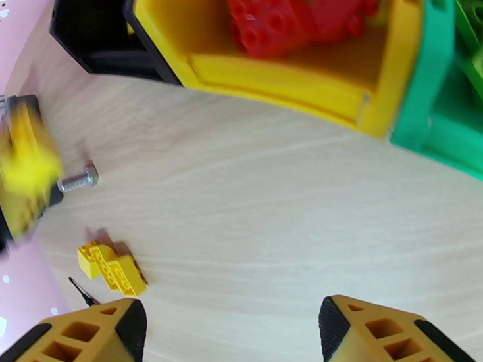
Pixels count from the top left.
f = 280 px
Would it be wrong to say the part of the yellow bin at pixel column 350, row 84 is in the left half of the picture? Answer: yes
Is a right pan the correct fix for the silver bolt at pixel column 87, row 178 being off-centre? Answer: no
